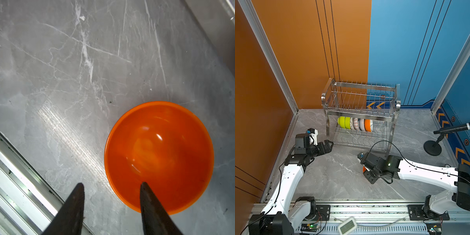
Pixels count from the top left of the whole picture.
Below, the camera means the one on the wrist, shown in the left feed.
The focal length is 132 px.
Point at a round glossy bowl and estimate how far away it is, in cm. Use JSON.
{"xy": [159, 154], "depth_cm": 18.5}
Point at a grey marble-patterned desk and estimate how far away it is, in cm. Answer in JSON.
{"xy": [50, 61], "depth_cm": 19.2}
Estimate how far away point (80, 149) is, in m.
0.195
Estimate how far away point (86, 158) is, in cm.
19.6
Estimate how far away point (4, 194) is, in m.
0.200
